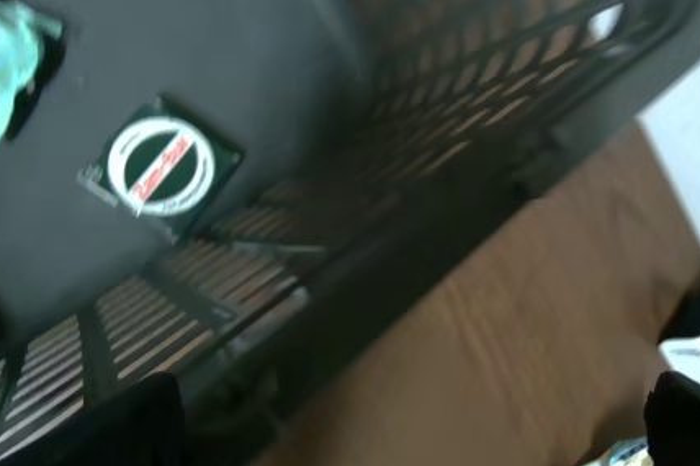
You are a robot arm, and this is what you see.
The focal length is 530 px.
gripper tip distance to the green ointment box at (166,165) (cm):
25.9
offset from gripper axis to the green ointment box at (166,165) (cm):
left 14.1, down 3.6
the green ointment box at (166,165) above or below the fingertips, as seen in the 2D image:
above
